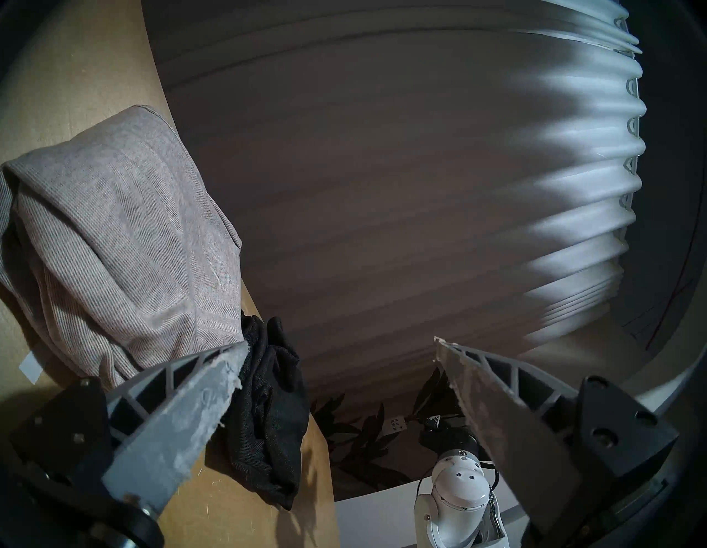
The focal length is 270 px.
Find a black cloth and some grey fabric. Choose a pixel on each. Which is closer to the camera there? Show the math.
Black cloth: pixel (268, 421), depth ≈ 32.9 cm
Grey fabric: pixel (115, 236), depth ≈ 12.2 cm
Compare the depths: 12.2 < 32.9
Closer: grey fabric
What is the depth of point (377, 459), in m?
1.32
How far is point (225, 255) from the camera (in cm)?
31.0
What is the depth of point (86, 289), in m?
0.11
